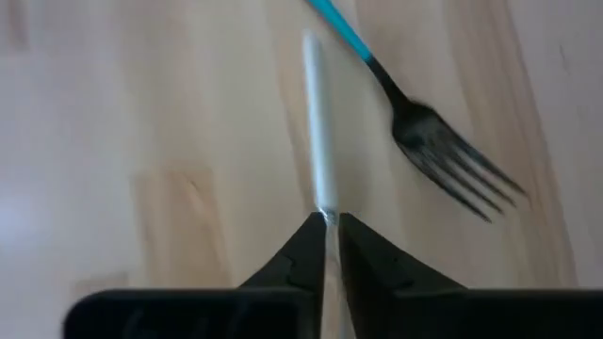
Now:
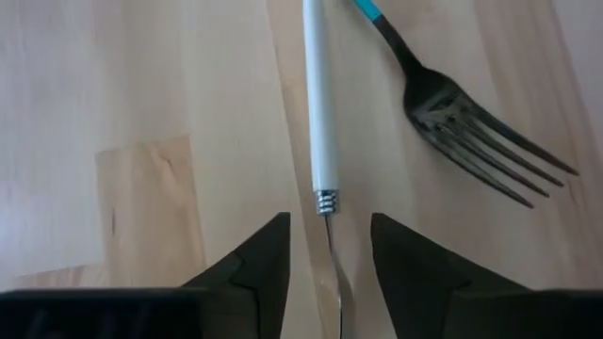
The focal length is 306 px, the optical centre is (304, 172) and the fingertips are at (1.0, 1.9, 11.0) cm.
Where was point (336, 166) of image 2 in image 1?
[336, 189]
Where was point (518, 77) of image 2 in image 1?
[488, 106]
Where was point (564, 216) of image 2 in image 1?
[517, 229]
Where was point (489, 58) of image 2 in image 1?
[464, 90]
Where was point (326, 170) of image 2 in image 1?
[328, 193]
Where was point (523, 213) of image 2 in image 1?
[484, 227]
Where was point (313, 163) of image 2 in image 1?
[315, 184]
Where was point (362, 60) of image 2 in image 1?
[355, 89]
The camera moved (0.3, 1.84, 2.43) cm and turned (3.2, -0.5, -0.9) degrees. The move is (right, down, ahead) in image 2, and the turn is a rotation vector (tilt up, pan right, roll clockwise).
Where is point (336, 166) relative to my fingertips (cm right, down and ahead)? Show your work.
In image 1: (336, 189)
Lens distortion: small
Without the rotation = (336, 189) rotated by (-3.2, 0.5, 0.9) degrees = (338, 207)
Shift in y = 207 - 166 = 41 px
Pixels from centre = 207 - 172 = 35 px
Depth = (focal length × move down - pixels from centre × move ahead) / shift = (306 × 1.84 - 35 × 2.43) / 41 = (563.04 - 85.05) / 41 = 477.99 / 41 = 11.7 cm
Right of the camera = (x - centre x) × depth / focal length = (336 - 304) × 11.7 / 306 = 1.2 cm
Down from the camera = (y - centre y) × depth / focal length = (166 - 172) × 11.7 / 306 = -0.2 cm
From the fingertips = (right, down, depth) - fingertips = (1.2, -0.2, 11.7) - (1.0, 1.9, 11.0) = (0.2, -2.1, 0.7) cm
Between the fingers? maybe
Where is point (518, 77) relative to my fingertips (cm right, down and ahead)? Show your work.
In image 1: (488, 106)
Lens distortion: small
Without the rotation = (488, 106) rotated by (-3.2, 0.5, 0.9) degrees = (491, 126)
Shift in y = 126 - 77 = 49 px
Pixels from centre = 126 - 172 = -46 px
Depth = (focal length × move down - pixels from centre × move ahead) / shift = (306 × 1.84 - (-46) × 2.43) / 49 = (563.04 - (-111.78)) / 49 = 674.82 / 49 = 13.8 cm
Right of the camera = (x - centre x) × depth / focal length = (518 - 304) × 13.8 / 306 = 9.7 cm
Down from the camera = (y - centre y) × depth / focal length = (77 - 172) × 13.8 / 306 = -4.3 cm
From the fingertips = (right, down, depth) - fingertips = (9.7, -4.3, 13.8) - (1.0, 1.9, 11.0) = (8.7, -6.2, 2.8) cm
Between the fingers? no
